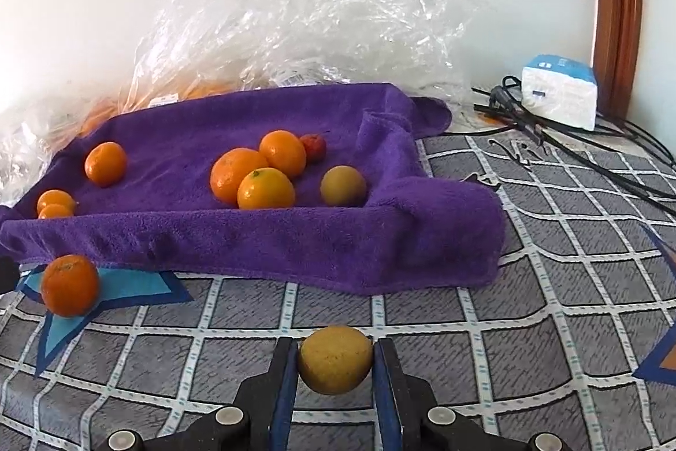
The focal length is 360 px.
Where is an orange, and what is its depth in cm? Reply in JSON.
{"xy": [236, 162], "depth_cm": 21.4}
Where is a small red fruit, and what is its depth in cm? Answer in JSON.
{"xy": [314, 144], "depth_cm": 25.0}
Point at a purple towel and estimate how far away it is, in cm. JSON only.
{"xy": [422, 230], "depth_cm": 15.7}
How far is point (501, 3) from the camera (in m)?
0.36
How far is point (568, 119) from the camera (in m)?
0.30
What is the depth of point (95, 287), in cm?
17.8
